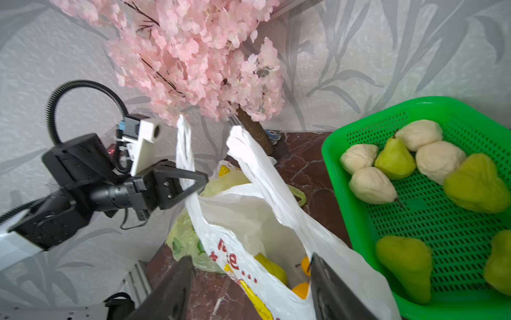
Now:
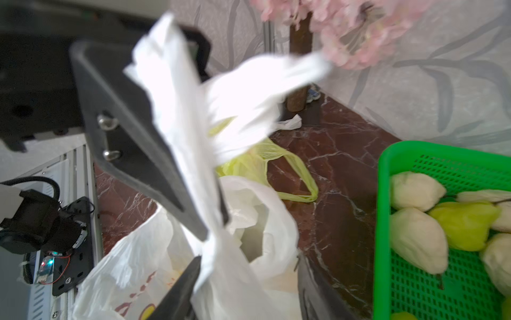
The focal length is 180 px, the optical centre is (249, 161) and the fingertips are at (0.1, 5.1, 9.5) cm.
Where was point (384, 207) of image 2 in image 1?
[334, 177]
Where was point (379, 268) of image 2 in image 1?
[343, 214]
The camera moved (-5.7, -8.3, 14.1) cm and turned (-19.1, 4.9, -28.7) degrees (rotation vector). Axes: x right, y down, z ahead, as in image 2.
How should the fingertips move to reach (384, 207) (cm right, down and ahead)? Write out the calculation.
In image 1: (334, 177)
Lens distortion: small
Without the rotation = (334, 177) rotated by (19.1, -4.9, 28.7) degrees = (313, 153)
Parallax in x = 313 - 384 = -71 px
Pixels from centre = 313 - 249 = 64 px
Depth = (focal length * move right - pixels from centre * move ahead) / parallax = (180 * (-5.7) - 64 * 14.1) / (-71) = (-1026 - 902.4) / (-71) = -1928.4 / (-71) = 27.2 cm
Right of the camera ~ 20.5 cm
Down from the camera ~ 6.5 cm
From the fingertips = (right, down, depth) - fingertips = (20.5, 6.5, 27.2) - (0.1, 5.1, 9.5) = (20.4, 1.4, 17.7) cm
Between the fingers? no
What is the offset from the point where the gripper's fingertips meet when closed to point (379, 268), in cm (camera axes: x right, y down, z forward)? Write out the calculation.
In image 1: (343, 214)
Lens distortion: small
Without the rotation = (343, 214) rotated by (19.1, -4.9, 28.7) degrees = (300, 185)
Parallax in y = 185 - 268 = -83 px
Pixels from centre = 185 - 161 = 24 px
Depth = (focal length * move down - pixels from centre * move ahead) / parallax = (180 * (-8.3) - 24 * 14.1) / (-83) = (-1494 - 338.4) / (-83) = -1832.4 / (-83) = 22.1 cm
Right of the camera ~ 16.1 cm
Down from the camera ~ 12.4 cm
From the fingertips = (right, down, depth) - fingertips = (16.1, 12.4, 22.1) - (0.1, 5.1, 9.5) = (16.0, 7.3, 12.6) cm
Between the fingers? no
